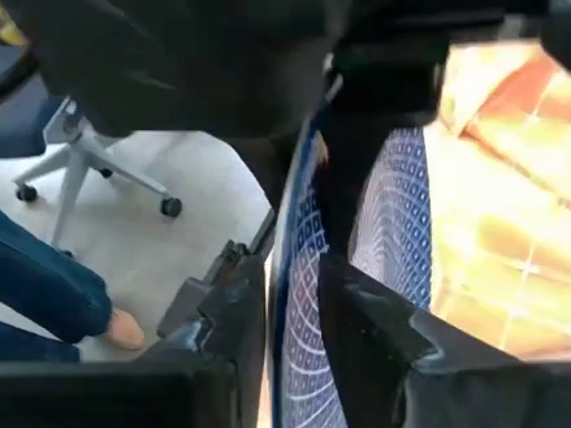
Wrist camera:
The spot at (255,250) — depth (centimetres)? 35.4 cm.
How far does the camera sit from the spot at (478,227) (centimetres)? 30.7 cm.
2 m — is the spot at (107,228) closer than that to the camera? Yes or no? Yes.
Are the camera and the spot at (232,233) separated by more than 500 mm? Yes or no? Yes.
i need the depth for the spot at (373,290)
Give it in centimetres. 8.6 cm.
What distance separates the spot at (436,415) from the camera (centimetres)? 5.4 cm.
